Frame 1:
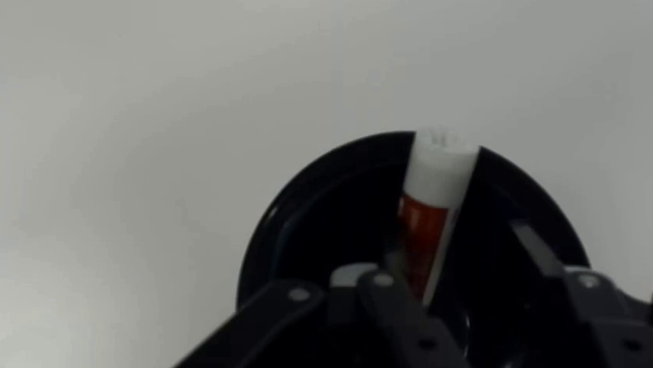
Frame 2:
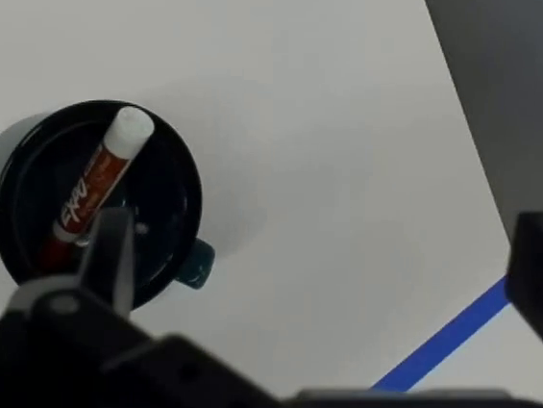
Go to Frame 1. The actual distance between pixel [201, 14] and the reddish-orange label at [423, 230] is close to 7 in.
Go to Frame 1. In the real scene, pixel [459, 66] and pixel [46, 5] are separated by 8 in, point to point.
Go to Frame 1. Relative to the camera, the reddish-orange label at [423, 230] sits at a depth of 7 in.
